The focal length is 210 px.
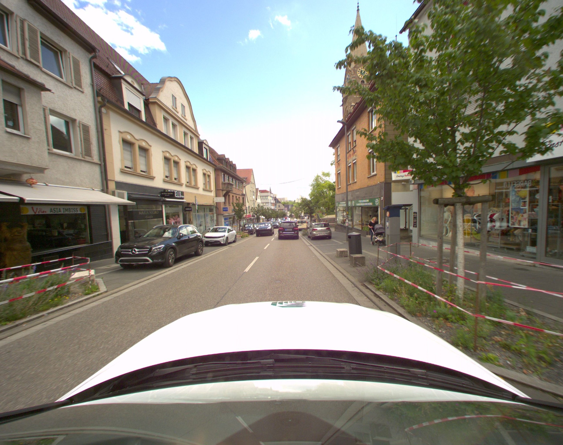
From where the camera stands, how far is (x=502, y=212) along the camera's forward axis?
7.21 m

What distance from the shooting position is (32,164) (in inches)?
270

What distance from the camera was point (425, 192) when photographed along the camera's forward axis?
9.97 metres

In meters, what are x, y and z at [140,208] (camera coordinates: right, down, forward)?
(-9.73, -0.82, 14.15)

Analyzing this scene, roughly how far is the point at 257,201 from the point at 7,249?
6572 centimetres

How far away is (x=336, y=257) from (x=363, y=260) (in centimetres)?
188

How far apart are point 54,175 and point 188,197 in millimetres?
11565

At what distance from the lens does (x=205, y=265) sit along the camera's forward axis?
8397 millimetres

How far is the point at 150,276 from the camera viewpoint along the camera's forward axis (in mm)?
6866

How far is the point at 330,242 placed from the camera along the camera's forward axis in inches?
597

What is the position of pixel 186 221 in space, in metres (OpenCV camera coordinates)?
(-9.69, 0.00, 20.63)

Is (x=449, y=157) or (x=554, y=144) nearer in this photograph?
(x=449, y=157)

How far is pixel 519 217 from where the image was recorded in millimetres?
6188

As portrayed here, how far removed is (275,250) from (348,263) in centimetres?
515

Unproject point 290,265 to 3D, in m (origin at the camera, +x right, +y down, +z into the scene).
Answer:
(0.19, 1.58, 7.64)

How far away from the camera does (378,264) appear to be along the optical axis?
5245 millimetres

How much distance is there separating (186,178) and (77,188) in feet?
37.6

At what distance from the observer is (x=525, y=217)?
623 cm

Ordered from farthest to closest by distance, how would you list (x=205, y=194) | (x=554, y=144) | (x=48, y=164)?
1. (x=205, y=194)
2. (x=48, y=164)
3. (x=554, y=144)

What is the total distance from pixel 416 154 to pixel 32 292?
7488 millimetres

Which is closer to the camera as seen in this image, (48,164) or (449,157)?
(449,157)

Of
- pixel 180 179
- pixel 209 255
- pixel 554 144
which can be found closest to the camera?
pixel 554 144

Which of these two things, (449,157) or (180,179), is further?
(180,179)
